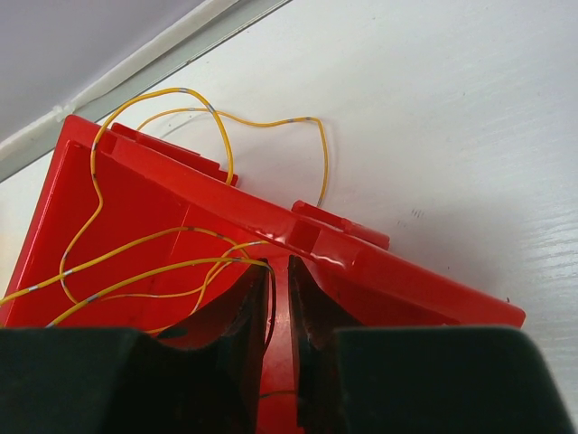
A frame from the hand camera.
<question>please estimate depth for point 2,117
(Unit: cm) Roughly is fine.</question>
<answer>about 32 cm</answer>
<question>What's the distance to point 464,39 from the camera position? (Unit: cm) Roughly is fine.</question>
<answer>about 16 cm</answer>
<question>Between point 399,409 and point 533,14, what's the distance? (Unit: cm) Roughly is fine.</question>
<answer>about 18 cm</answer>
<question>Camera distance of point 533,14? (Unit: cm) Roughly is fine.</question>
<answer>about 14 cm</answer>
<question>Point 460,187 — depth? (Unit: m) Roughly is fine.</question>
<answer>about 0.15 m</answer>
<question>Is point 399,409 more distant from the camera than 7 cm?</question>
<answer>no</answer>
